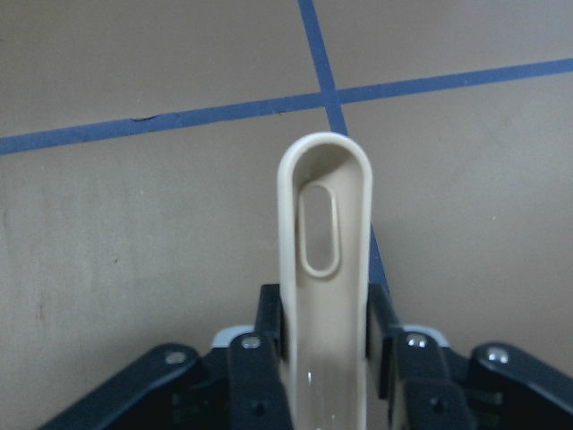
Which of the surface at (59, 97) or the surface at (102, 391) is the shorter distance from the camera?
surface at (102, 391)
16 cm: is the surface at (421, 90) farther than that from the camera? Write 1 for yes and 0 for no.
1
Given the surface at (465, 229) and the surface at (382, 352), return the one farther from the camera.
surface at (465, 229)
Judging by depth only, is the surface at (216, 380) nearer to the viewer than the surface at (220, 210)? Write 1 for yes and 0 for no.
1
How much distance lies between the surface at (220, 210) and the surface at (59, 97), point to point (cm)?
11.3
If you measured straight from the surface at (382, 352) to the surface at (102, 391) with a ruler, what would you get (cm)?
7.4
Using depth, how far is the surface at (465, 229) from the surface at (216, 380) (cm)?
18.6
